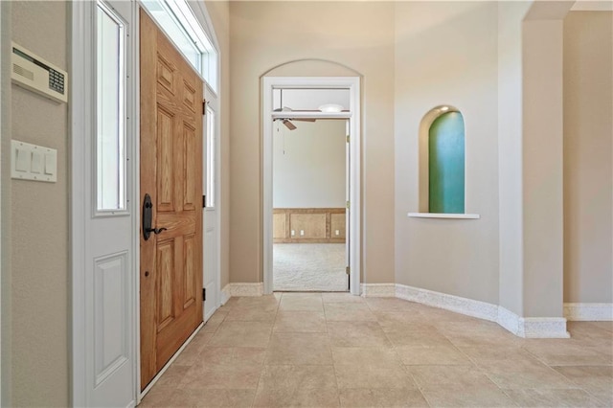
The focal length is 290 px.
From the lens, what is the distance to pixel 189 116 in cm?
232

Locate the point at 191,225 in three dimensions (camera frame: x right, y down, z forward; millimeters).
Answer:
(-930, 174, 2355)

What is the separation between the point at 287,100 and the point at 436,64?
2.30 metres

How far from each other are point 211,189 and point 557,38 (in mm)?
3304

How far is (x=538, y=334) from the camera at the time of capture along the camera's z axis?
2404mm

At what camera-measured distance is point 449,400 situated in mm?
1622

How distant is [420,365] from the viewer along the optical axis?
6.48 feet

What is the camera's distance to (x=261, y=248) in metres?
3.52

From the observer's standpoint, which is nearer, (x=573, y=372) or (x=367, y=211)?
(x=573, y=372)

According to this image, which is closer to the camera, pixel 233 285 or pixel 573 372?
pixel 573 372

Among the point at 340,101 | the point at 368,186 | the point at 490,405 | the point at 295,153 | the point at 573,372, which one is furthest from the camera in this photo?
the point at 295,153

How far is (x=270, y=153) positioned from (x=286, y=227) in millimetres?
4690

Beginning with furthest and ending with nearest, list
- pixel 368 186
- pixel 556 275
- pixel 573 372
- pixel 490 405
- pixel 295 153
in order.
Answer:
pixel 295 153, pixel 368 186, pixel 556 275, pixel 573 372, pixel 490 405

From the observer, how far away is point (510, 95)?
2.57 meters

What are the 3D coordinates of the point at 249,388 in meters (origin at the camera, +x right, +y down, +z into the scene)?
(-0.34, 1.08, 1.72)

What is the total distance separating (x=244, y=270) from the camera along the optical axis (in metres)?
3.48

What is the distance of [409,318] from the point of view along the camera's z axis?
9.21 ft

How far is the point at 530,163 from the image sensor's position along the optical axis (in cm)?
242

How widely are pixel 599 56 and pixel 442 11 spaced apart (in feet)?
4.88

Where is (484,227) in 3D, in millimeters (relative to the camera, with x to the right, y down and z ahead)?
(1715, 226, 2822)

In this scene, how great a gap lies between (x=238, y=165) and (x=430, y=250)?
2.39m

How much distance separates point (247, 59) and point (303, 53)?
663 mm

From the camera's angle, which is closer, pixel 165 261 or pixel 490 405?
pixel 490 405
